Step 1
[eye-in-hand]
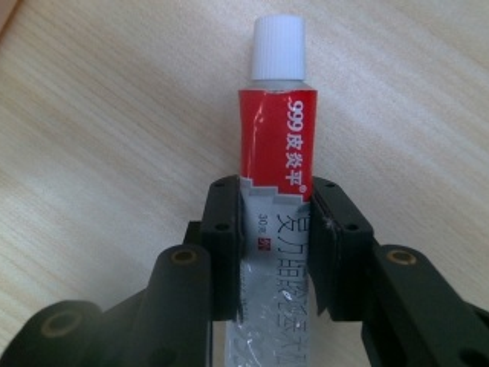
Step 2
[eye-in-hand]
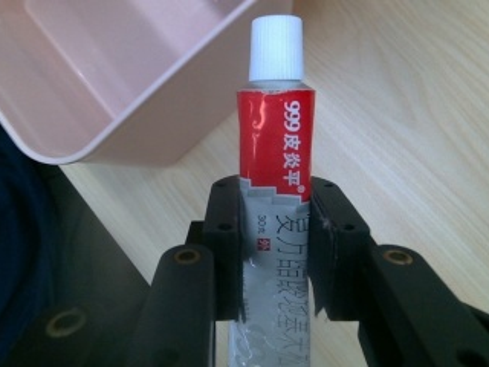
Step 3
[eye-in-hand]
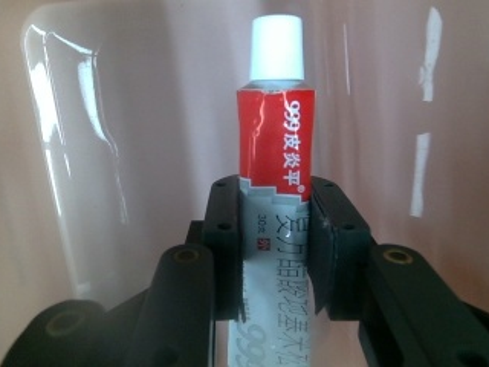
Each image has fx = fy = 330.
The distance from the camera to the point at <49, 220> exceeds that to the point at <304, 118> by 9.0 cm.
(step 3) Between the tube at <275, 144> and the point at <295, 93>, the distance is 1.3 cm.
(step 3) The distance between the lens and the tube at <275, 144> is 8.5 cm.
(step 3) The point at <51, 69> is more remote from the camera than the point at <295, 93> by 8.5 cm.
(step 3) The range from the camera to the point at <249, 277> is 9.2 cm.
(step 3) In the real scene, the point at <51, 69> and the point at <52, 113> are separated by 2.2 cm, point to point.
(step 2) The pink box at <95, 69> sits 28.1 cm from the camera.
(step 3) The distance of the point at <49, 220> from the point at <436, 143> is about 20.6 cm.
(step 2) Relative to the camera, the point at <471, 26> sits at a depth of 23.9 cm.
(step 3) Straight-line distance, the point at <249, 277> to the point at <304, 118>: 4.5 cm.
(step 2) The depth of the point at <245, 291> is 9.2 cm.
